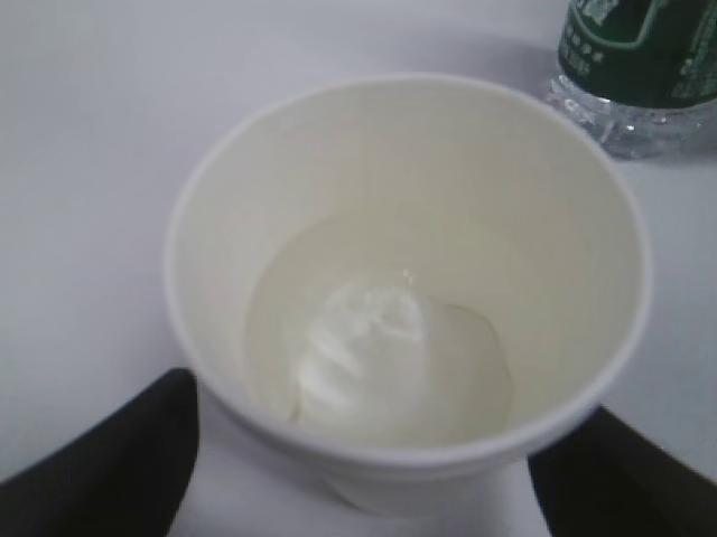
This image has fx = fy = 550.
A string stretched from the point at (571, 207) to the point at (490, 322) would measure 55 millimeters.
The distance between the lens and the point at (5, 352) is 172 millimeters.
The z-distance from the camera to the point at (709, 131) is 215 millimeters.
From the camera's viewpoint, the closer of the point at (59, 479) and the point at (435, 184) is the point at (59, 479).
Looking through the camera, the point at (490, 322) is about 152 millimeters away.
Measured point to point, the point at (5, 352) and the point at (435, 184) are 142 millimeters apart.
The estimated distance from the point at (709, 131) to the point at (59, 479) is 238 millimeters.
